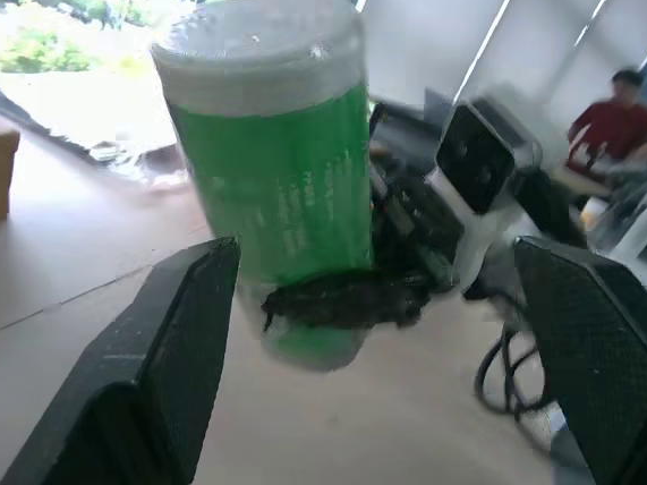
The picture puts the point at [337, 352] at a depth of 19.5 centimetres.
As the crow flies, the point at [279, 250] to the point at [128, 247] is 30.3 centimetres.
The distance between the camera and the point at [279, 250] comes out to 15.0 centimetres.
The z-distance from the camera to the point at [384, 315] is 18.1 centimetres.
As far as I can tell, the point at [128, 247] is 40.7 centimetres from the camera.
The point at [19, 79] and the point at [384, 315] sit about 55.2 centimetres from each other.
